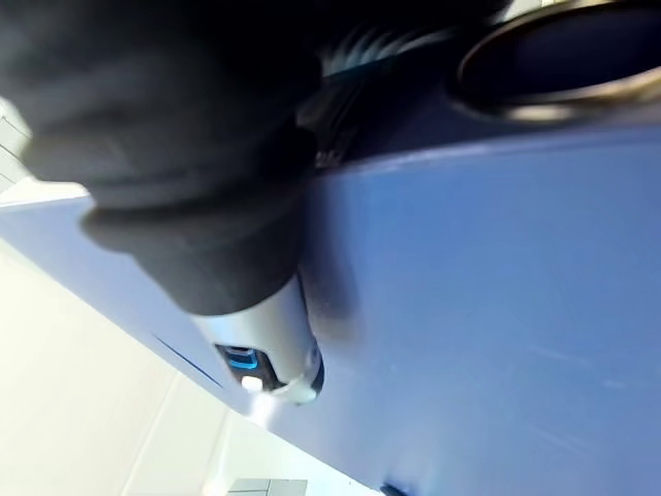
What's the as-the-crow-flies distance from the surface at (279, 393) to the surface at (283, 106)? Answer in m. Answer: 0.084 m
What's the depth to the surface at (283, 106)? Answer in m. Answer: 0.065 m
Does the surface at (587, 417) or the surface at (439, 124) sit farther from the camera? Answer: The surface at (587, 417)
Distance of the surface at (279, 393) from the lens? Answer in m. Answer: 0.103 m
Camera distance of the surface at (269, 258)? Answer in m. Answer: 0.075 m
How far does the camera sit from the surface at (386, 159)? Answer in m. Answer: 0.067 m
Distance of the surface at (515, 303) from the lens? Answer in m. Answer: 0.081 m
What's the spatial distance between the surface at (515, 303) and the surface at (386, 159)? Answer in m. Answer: 0.051 m
